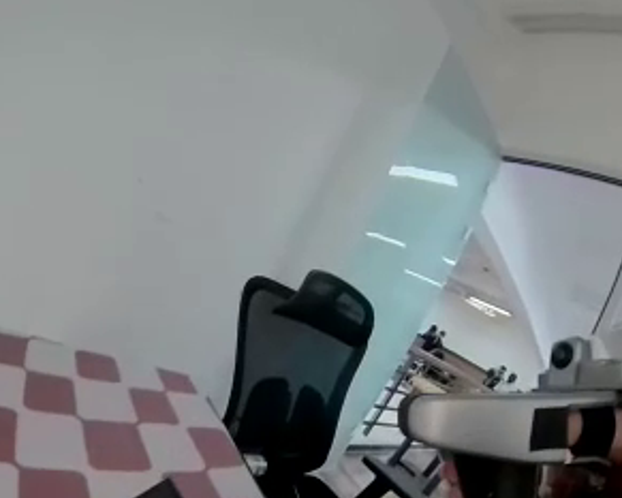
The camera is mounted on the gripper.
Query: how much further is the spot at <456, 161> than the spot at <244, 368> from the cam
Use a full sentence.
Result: How much farther the spot at <456, 161> is than the spot at <244, 368> from the camera: 88 centimeters.
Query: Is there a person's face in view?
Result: No, there isn't.
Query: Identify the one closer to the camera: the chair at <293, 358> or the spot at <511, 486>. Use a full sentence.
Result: Looking at the chair at <293, 358> and the spot at <511, 486>, the camera sits closer to the spot at <511, 486>.
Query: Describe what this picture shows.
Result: A tilted view of a room shows a black mesh-backed chair by a white wall, a red-and-white checked surface at the lower left, a glass panel with light reflections, and a silvery device at the lower right.
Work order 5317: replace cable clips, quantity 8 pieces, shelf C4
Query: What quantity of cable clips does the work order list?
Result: 8 pieces
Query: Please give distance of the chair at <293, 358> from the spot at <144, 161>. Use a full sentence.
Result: The chair at <293, 358> and the spot at <144, 161> sit about 76 centimeters from each other.
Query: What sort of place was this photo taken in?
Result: An indoor office or lab
